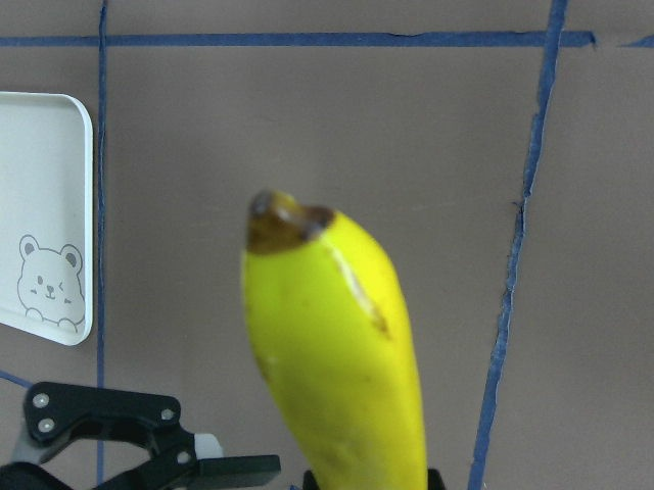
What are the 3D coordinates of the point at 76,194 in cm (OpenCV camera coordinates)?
(-26.5, -5.2, 49.7)

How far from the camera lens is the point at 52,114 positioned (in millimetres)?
495

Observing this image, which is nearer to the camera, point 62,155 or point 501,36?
point 501,36

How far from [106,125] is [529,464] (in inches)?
19.00

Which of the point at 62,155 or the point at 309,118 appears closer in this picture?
the point at 309,118

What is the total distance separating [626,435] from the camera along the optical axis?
1.066 ft

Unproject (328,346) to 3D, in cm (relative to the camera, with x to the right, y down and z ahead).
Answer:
(0.0, 2.4, 10.9)

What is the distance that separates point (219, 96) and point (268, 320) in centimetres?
34.9

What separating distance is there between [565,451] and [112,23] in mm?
534

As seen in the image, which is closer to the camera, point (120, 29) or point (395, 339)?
point (395, 339)

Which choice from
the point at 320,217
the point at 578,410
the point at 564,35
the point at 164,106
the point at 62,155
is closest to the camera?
the point at 320,217

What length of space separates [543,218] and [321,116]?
0.184 m

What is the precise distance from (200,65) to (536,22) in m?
0.272

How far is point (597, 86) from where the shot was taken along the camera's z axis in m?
0.303

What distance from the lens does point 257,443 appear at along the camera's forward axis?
0.451m

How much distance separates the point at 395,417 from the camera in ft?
0.392

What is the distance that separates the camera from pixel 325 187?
1.270 feet

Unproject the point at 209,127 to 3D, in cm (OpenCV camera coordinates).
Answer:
(-10.6, -10.4, 42.3)

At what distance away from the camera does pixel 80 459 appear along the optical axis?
559mm

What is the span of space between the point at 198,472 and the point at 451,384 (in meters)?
0.208

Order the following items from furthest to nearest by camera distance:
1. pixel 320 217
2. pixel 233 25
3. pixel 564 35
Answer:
pixel 233 25, pixel 564 35, pixel 320 217

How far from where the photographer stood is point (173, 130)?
0.440 meters

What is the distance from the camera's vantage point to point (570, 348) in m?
0.331
